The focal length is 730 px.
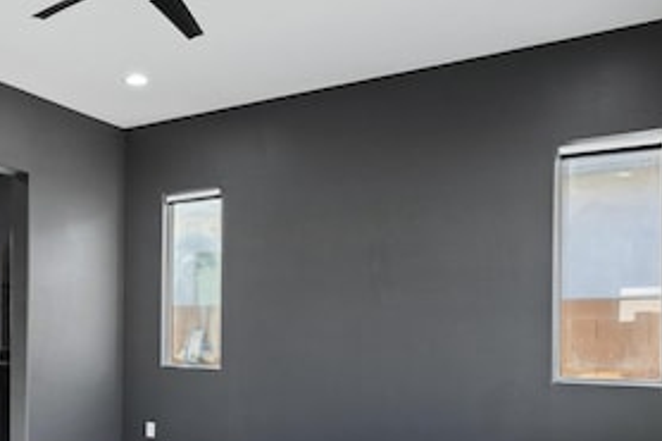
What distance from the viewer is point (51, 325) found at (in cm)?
500

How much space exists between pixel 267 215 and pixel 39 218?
5.37 feet

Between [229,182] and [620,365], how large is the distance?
9.28ft

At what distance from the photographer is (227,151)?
219 inches

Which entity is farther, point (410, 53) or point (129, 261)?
point (129, 261)

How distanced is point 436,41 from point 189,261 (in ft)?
7.83

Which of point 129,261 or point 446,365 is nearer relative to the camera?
point 446,365

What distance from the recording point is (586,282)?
448 cm

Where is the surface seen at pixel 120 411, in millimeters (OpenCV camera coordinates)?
(-1702, 1535, 5624)

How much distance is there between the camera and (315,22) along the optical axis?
418 cm

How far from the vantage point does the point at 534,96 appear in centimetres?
469

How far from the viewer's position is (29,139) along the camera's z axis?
4.99 m

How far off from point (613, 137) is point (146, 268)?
3.31 metres

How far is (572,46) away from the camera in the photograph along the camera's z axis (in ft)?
15.2

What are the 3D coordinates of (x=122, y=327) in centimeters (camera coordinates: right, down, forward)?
(-170, 86, 575)

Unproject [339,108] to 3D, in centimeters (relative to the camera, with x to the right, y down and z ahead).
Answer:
(2, -73, 522)

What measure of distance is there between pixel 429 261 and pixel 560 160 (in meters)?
0.91

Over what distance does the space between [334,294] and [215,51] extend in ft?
5.72

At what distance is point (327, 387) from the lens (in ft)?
16.3

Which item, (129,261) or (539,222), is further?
(129,261)

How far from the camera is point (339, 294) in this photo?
503 centimetres
